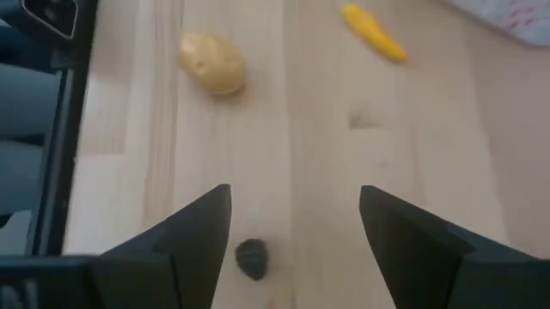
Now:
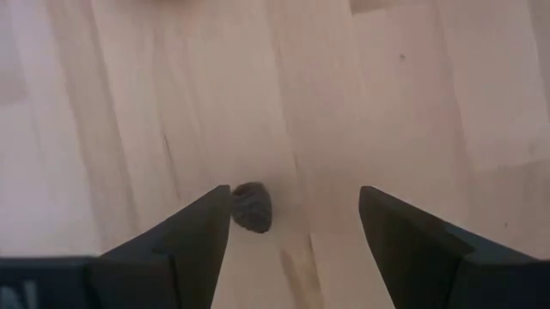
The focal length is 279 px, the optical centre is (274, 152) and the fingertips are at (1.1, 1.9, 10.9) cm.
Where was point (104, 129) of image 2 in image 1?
[163, 183]
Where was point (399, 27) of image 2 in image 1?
[384, 142]
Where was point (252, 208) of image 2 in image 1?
[252, 257]
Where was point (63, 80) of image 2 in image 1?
[147, 145]
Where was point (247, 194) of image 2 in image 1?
[250, 246]
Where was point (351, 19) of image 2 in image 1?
[348, 132]
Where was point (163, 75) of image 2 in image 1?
[211, 148]
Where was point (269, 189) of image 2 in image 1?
[267, 247]
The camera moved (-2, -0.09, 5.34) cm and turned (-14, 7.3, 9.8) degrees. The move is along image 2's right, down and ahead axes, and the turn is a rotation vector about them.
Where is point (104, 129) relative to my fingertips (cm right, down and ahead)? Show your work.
In image 1: (163, 183)
Lens distortion: small, but the point shifts too little to triangulate reliably
Estimated depth ≈ 16.0 cm
Right of the camera ≈ -9.9 cm
Down from the camera ≈ -1.3 cm
Offset = (right, down, depth) - fingertips = (-9.9, -1.3, 16.0) - (1.1, 1.9, 10.9) = (-11.0, -3.2, 5.1) cm
Is that point where the fingertips would close? no
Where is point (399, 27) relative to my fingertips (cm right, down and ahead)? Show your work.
In image 1: (384, 142)
Lens distortion: small
Corrected for the turn = (384, 142) rotated by (14, -7.3, -9.8) degrees = (340, 58)
Parallax in x = 340 - 399 = -59 px
Pixels from centre = 340 - 274 = 66 px
Depth = (focal length · move right - pixels from centre · move ahead) / parallax = (279 · (-2) - 66 · 5.34) / (-59) = (-558 - 352.44) / (-59) = -910.44 / (-59) = 15.4 cm
Right of the camera = (x - centre x) · depth / focal length = (399 - 274) · 15.4 / 279 = 6.9 cm
Down from the camera = (y - centre y) · depth / focal length = (27 - 152) · 15.4 / 279 = -6.9 cm
Offset = (right, down, depth) - fingertips = (6.9, -6.9, 15.4) - (1.1, 1.9, 10.9) = (5.8, -8.8, 4.5) cm
Is that point where the fingertips would close? no
